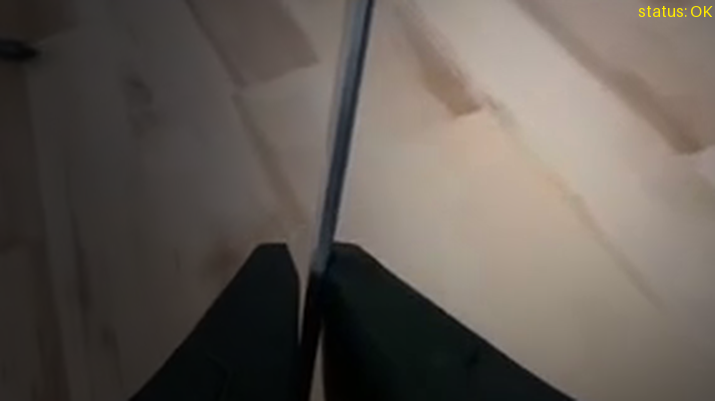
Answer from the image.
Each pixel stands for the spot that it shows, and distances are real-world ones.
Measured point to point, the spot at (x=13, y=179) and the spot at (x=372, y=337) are 30.0 centimeters apart.
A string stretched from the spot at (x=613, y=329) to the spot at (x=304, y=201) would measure 11.5 centimeters.
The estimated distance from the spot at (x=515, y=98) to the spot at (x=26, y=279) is 20.3 centimeters.
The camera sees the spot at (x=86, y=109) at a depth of 36.5 centimeters.
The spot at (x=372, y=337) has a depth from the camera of 8.0 centimeters.
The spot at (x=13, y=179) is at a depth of 33.9 centimeters.
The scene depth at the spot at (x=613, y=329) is 25.7 centimeters.
